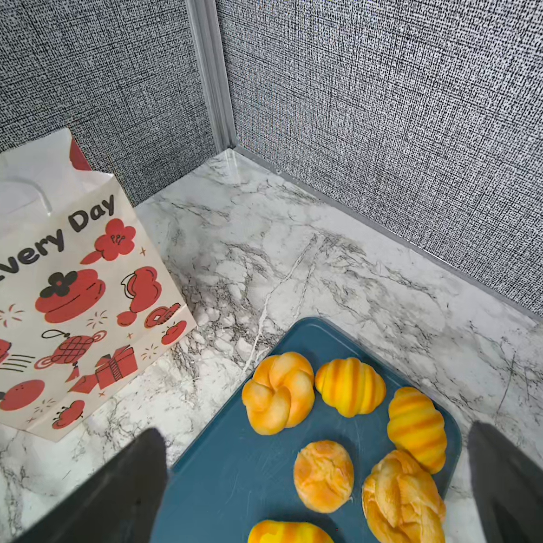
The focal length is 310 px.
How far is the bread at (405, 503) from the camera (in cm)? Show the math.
Actual span ≈ 8.6 cm
Opposite edges: (363, 503), (444, 503)
Apparent span = 444 - 363 = 81 px
Distance from the camera = focal length × actual span / apparent span = 310 × 8.6 / 81 = 32.9 cm
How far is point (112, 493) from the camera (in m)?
0.072
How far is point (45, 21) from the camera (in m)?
0.456
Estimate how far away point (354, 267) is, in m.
0.569
